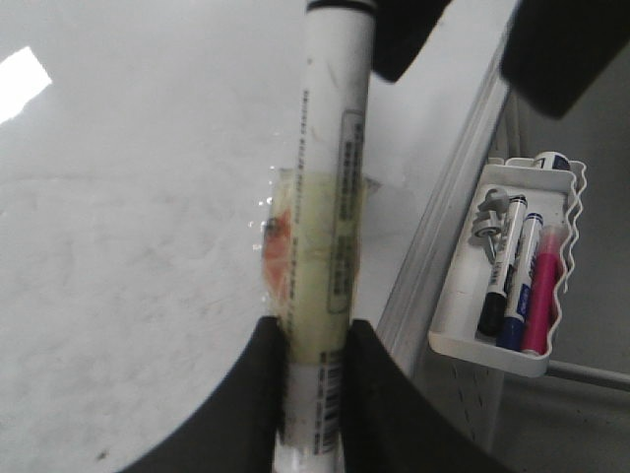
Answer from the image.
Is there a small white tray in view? Yep.
